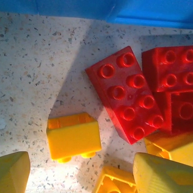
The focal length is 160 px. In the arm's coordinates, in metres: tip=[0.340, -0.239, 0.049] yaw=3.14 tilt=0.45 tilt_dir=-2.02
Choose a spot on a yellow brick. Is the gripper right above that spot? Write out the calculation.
Yellow brick: pixel (72, 135)
Going straight down, the gripper lands at: (79, 157)
Error right in the image: about -0.003 m
Error up in the image: about 0.013 m
Image right, in the arm's axes = (cos(yaw), sin(yaw)) = (cos(3.14), sin(3.14)) = (-1.000, 0.002)
Image up, in the arm's axes = (-sin(yaw), cos(yaw)) = (-0.002, -1.000)
Move = error right * image right + error up * image up = -0.003 * (-1.000, 0.002) + 0.013 * (-0.002, -1.000) = (0.003, -0.013) m
Goal = tip + move = (0.340, -0.239) + (0.003, -0.013) = (0.343, -0.252) m
Distance to move = sqrt(0.003^2 + (-0.013)^2) = 0.013 m
Lined up (within 0.02 m)? 0.013 < 0.02, so yes
